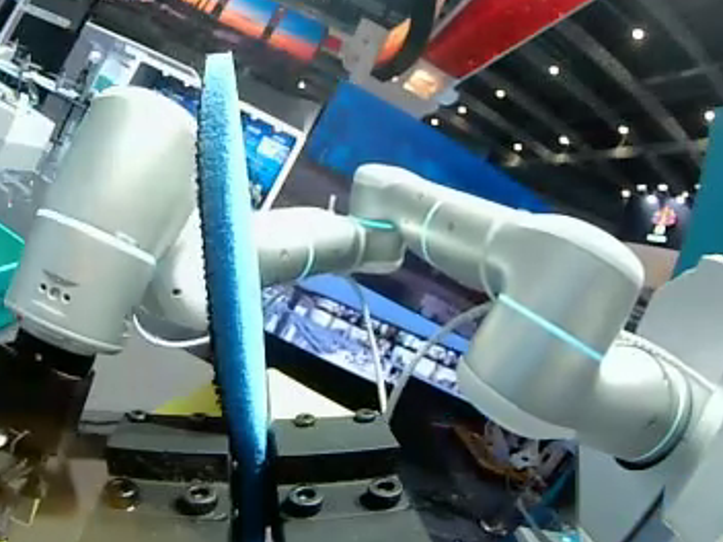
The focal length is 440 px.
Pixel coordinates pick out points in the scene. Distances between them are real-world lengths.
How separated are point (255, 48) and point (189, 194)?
642.3 centimetres

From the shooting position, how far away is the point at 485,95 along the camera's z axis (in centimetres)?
669.2

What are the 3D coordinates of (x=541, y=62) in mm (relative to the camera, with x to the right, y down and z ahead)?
(2844, -2930, 5594)

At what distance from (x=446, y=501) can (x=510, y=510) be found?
0.660 metres

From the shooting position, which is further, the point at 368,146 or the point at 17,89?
the point at 17,89

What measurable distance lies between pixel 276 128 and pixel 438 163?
4.401 meters

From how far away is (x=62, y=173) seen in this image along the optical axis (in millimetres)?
241

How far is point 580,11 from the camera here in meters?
4.251

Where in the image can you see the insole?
(231, 319)

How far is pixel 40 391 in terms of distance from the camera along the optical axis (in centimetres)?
22.4

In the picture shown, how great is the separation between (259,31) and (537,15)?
3975 mm

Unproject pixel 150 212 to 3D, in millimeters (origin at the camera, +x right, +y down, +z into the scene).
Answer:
(-136, -36, 257)

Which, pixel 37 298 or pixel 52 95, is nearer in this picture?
pixel 37 298

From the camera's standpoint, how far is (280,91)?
590.8cm

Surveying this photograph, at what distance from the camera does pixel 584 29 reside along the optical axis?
449.0 centimetres

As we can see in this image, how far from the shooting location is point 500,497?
2.860 metres

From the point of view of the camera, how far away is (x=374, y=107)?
7.124ft

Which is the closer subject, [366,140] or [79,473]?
[79,473]
